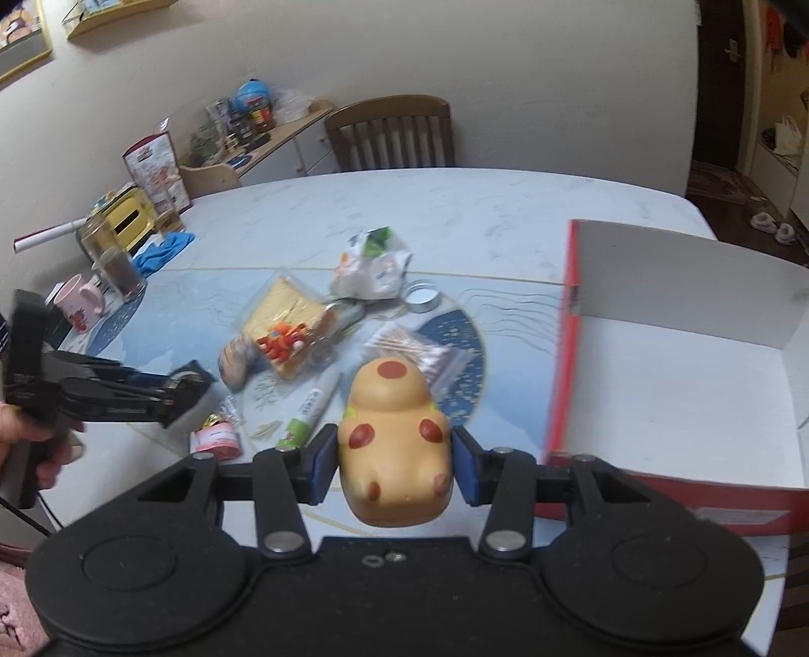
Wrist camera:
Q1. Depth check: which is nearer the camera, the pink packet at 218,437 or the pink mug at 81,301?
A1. pink packet

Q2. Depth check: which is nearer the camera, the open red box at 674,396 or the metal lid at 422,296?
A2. open red box

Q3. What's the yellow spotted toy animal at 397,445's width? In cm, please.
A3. 3.9

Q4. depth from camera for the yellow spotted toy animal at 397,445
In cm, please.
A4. 12.0

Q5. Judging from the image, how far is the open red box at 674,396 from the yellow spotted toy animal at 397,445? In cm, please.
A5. 27.3

